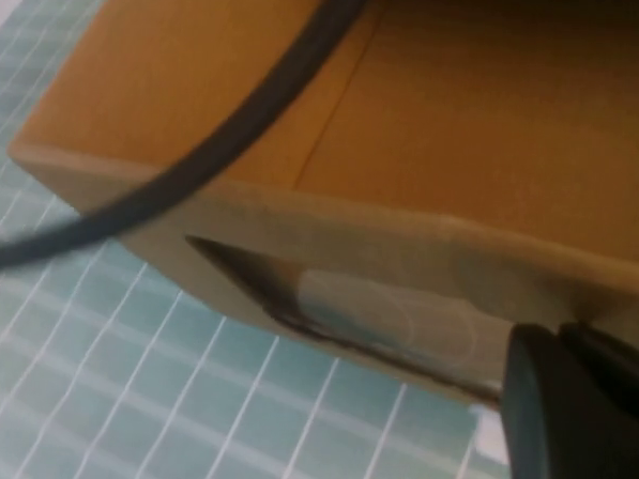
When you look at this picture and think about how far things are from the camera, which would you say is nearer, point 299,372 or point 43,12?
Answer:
Point 299,372.
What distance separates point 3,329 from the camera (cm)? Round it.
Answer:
About 54 centimeters.
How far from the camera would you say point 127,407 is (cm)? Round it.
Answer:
About 45 centimeters.
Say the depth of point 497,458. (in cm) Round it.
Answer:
About 35 centimeters.
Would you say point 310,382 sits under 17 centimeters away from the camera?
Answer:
No.
